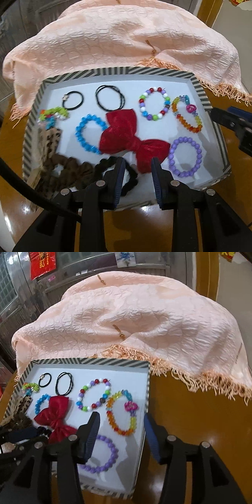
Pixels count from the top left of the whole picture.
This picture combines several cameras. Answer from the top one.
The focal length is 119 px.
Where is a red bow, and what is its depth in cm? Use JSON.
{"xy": [130, 139], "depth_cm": 16.7}
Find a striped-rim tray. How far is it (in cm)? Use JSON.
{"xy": [198, 85], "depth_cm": 21.9}
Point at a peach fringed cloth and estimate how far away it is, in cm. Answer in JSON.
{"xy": [119, 38], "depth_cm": 20.1}
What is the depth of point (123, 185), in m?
0.15
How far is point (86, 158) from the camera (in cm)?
16.6
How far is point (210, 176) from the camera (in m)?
0.18
